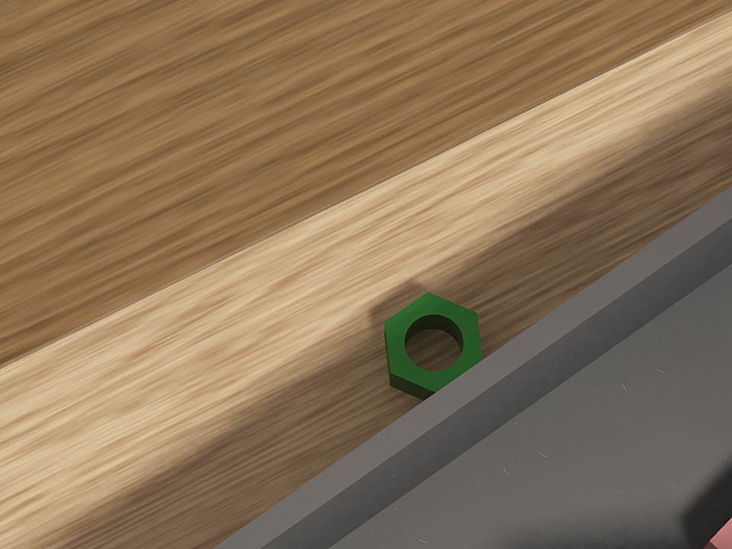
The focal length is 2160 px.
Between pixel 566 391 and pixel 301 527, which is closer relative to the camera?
pixel 301 527

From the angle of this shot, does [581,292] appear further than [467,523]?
No

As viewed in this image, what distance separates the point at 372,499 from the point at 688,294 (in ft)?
0.462

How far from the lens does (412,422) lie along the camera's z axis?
0.676 meters

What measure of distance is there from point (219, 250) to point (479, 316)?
854 millimetres

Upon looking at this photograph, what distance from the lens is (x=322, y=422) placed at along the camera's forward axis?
2.470ft

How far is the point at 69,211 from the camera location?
161.5 cm

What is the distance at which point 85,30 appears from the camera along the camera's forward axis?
1.662m

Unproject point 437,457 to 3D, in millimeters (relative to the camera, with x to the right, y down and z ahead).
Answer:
(24, 61, 723)

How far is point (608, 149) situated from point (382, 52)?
0.883 meters

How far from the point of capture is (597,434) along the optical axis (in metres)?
0.749

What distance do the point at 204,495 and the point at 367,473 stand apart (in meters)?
0.093

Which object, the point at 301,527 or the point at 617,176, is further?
the point at 617,176

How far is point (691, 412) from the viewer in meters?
0.752

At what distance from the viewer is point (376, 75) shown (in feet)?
5.417

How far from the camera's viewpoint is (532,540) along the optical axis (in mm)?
737

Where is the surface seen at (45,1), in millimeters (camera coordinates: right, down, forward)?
(-247, -211, 1669)
